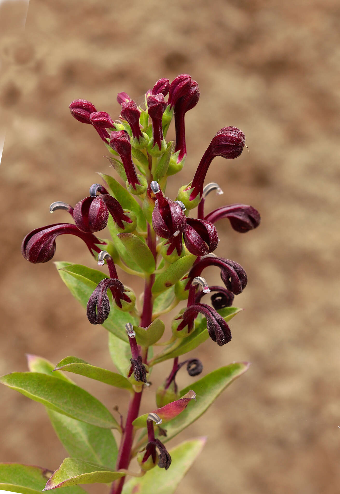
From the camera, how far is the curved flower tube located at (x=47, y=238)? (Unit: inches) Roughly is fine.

7 inches

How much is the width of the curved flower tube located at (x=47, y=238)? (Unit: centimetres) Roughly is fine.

1 centimetre

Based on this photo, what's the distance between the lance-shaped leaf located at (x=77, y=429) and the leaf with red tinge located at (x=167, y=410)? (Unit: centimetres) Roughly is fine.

5 centimetres

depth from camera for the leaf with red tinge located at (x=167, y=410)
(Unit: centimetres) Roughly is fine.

17 centimetres

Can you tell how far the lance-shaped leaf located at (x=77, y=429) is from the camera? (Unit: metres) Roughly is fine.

0.21 metres

